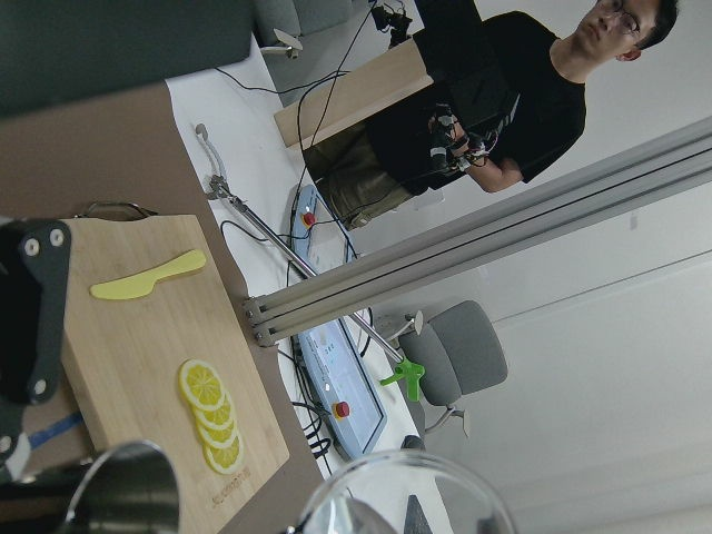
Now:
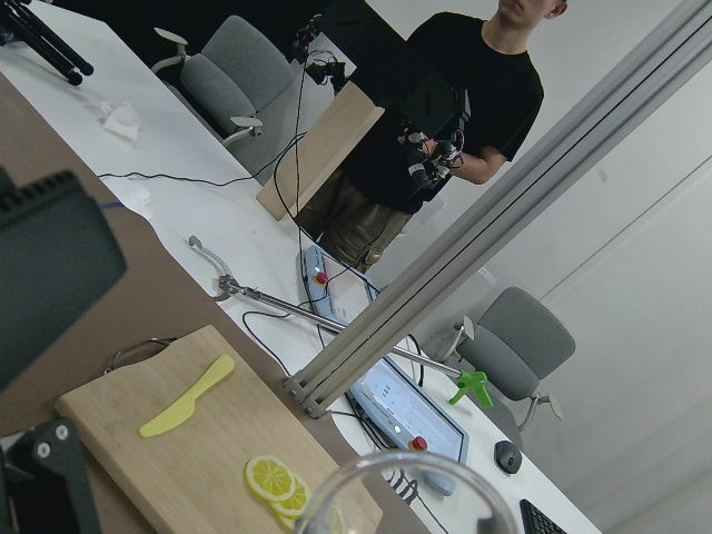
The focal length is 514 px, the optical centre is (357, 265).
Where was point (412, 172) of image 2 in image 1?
[433, 154]
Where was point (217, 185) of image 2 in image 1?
[242, 86]
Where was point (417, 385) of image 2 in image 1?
[359, 354]
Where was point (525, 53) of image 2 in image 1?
[582, 86]
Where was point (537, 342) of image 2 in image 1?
[475, 359]
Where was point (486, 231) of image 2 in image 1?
[502, 232]
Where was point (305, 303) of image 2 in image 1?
[285, 235]
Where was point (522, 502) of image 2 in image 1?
[412, 496]
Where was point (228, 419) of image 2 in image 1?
[181, 313]
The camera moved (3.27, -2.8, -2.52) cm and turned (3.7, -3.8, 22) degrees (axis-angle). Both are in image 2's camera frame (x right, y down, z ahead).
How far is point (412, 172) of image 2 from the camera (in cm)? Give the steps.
In image 1: (433, 154)
Lens distortion: small
Without the rotation = (433, 154) rotated by (-3.7, 3.8, -22) degrees = (425, 160)
Disparity in x = 425 − 412 = 13 px
Pixels from centre = 425 − 357 = 68 px
Depth = (focal length × move right − pixels from centre × move ahead) ÷ disparity = (514 × 3.27 − 68 × (-2.52)) ÷ 13 = (1680.78 − (-171.36)) ÷ 13 = 1852.14 ÷ 13 = 142.5 cm
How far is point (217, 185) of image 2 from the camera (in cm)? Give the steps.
In image 1: (242, 86)
Lens distortion: small
Without the rotation = (242, 86) rotated by (-3.7, 3.8, -22) degrees = (228, 172)
Disparity in y = 172 − 185 = -13 px
Pixels from centre = 172 − 265 = -93 px
Depth = (focal length × move down − pixels from centre × move ahead) ÷ disparity = (514 × (-2.8) − (-93) × (-2.52)) ÷ (-13) = (-1439.2 − 234.36) ÷ (-13) = -1673.56 ÷ (-13) = 128.7 cm
